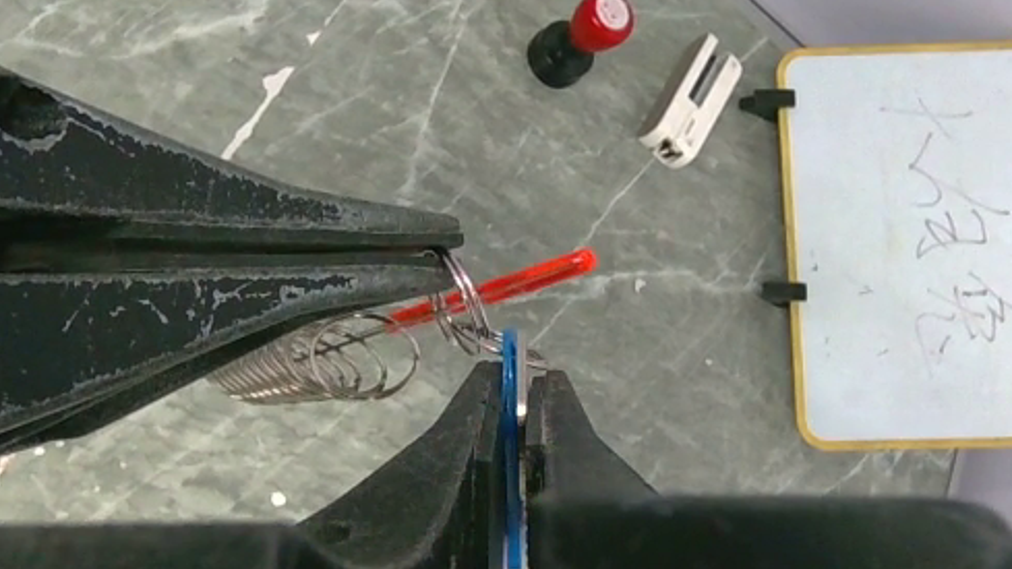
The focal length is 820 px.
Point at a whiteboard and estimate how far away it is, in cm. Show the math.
Position in the image: (940, 334)
Edges: (927, 47), (949, 444)
Span in the image = √((949 − 927)² + (444 − 47)²) = 398 px
Real span ≈ 29.4 cm
Depth = focal length × real span ÷ span in the image = 820 × 29.4 ÷ 398 = 60.6 cm
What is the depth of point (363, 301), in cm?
13.6
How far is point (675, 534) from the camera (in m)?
0.038
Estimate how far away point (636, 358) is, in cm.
54.5
